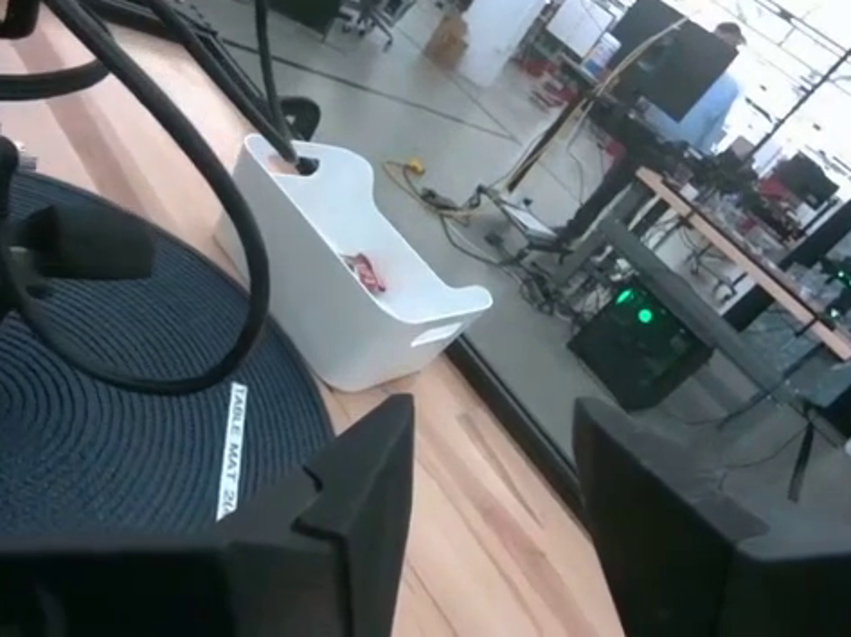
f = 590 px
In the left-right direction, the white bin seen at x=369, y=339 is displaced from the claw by 2 inches to the left.
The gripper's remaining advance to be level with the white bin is 10 inches.
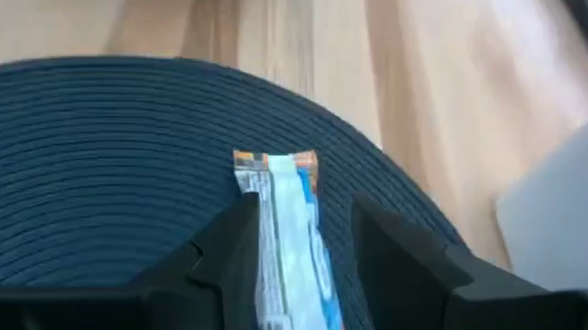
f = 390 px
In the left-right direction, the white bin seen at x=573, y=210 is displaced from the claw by 5 inches to the right.
